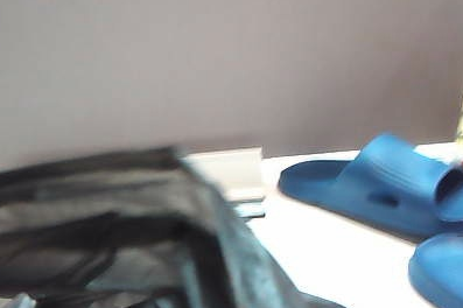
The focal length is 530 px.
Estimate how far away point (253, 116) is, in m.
0.760
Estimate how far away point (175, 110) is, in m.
0.764
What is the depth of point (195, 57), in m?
0.735
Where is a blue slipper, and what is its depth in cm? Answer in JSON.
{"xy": [395, 189], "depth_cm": 57.3}
